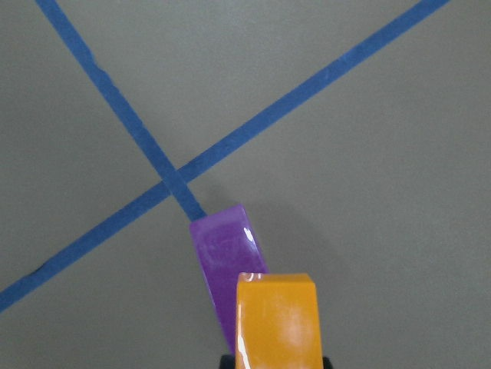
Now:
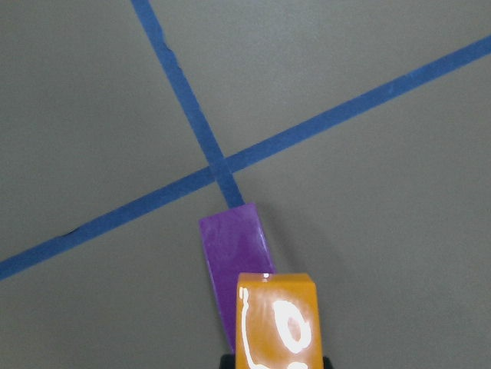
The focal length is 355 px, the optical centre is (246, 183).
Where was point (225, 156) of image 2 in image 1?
[176, 168]
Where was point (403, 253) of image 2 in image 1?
[362, 232]
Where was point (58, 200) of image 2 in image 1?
[18, 240]
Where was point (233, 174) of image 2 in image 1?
[187, 184]
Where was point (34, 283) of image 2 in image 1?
[11, 325]
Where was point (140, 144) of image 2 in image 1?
[90, 170]
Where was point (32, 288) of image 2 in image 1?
[9, 331]
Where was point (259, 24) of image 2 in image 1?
[188, 31]
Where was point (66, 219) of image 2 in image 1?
[30, 258]
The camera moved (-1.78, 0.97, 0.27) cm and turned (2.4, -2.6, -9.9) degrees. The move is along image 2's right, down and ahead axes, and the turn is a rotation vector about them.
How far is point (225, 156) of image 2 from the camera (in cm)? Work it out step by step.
In image 1: (176, 168)
Lens distortion: small
With the camera's turn undone = (176, 168) rotated by (-2.4, 2.6, 9.9) degrees = (195, 173)
Disparity in x = 195 - 225 = -30 px
Pixels from centre = 195 - 246 = -51 px
Depth = (focal length * move right - pixels from centre * move ahead) / disparity = (355 * (-1.78) - (-51) * 0.27) / (-30) = (-631.9 - (-13.77)) / (-30) = -618.13 / (-30) = 20.6 cm
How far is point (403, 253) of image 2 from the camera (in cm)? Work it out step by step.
In image 1: (362, 232)
Lens distortion: small
With the camera's turn undone = (362, 232) rotated by (-2.4, 2.6, 9.9) degrees = (369, 269)
Disparity in x = 369 - 403 = -34 px
Pixels from centre = 369 - 246 = 123 px
Depth = (focal length * move right - pixels from centre * move ahead) / disparity = (355 * (-1.78) - 123 * 0.27) / (-34) = (-631.9 - 33.21) / (-34) = -665.11 / (-34) = 19.6 cm
